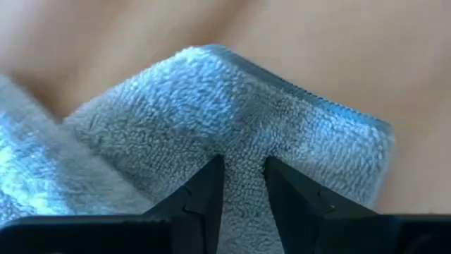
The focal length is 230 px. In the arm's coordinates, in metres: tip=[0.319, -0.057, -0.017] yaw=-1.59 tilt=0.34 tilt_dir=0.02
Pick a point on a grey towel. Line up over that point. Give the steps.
Grey towel: pixel (232, 116)
Going straight down, the gripper lands at: (248, 168)
Gap right in the image ≈ -0.007 m
Gap up in the image ≈ 0.025 m
Image right, in the arm's axes = (cos(yaw), sin(yaw)) = (cos(-1.59), sin(-1.59)) = (-0.019, -1.000)
Image up, in the arm's axes = (-sin(yaw), cos(yaw)) = (1.000, -0.019)
Move = gap right × image right + gap up × image up = -0.007 × (-0.019, -1.000) + 0.025 × (1.000, -0.019) = (0.025, 0.007) m
New position = tip + move = (0.319, -0.057) + (0.025, 0.007) = (0.344, -0.050) m
Distance to move = √(0.025² + 0.007²) = 0.026 m
Lined up to begin with (within 0.02 m)? 0.026 ≥ 0.02, so no
